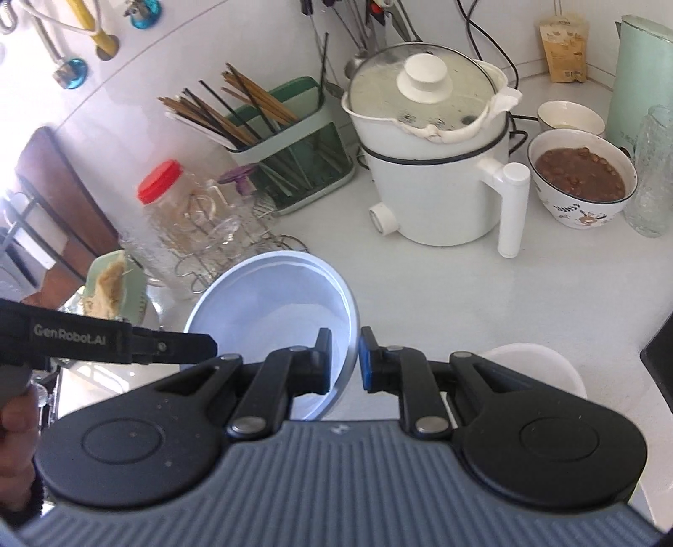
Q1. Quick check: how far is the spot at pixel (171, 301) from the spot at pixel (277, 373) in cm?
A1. 47.4 centimetres.

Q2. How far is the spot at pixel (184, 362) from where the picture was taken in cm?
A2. 14.3 centimetres.

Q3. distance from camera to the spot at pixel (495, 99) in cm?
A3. 21.9 centimetres.

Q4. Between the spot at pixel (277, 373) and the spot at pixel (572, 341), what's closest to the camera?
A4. The spot at pixel (277, 373).

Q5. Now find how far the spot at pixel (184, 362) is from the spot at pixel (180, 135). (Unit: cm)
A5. 44.3 centimetres.

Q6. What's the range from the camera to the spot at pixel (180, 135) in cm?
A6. 44.4 centimetres.

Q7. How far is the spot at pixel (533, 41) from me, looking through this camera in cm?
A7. 48.1 centimetres.

